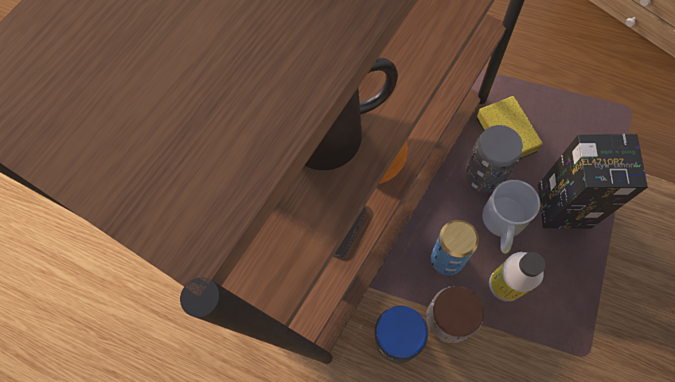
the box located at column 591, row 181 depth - 66.1 centimeters
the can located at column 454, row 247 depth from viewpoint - 69.9 centimeters
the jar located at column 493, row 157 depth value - 75.0 centimeters
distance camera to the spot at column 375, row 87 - 48.3 centimeters
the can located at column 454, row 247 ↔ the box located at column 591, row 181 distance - 19.4 centimeters
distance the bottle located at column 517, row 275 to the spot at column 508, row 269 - 1.8 centimeters
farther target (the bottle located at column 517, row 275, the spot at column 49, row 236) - The spot at column 49, row 236
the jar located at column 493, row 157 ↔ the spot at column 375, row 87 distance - 33.2 centimeters
